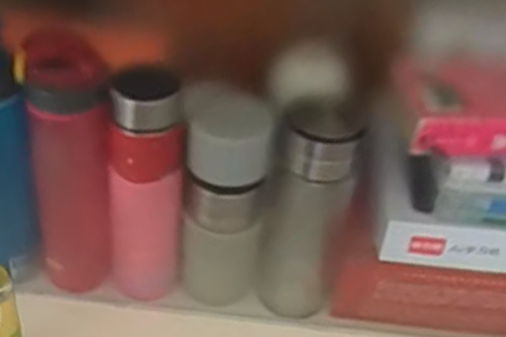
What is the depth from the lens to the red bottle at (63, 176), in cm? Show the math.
Opposite edges: (55, 27), (91, 290)
Physical size across the line of sight ≈ 23.1 cm
Size in the image = √((91 − 55)² + (290 − 27)²) = 265 px
Focal length ≈ 740 px
Distance = focal length × physical size / size in the image = 740 × 23.1 / 265 = 64.5 cm
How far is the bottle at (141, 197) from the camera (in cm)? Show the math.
Opposite edges: (148, 65), (144, 301)
Physical size across the line of sight ≈ 21.0 cm
Size in the image = √((148 − 144)² + (301 − 65)²) = 236 px
Distance = focal length × physical size / size in the image = 740 × 21.0 / 236 = 65.8 cm
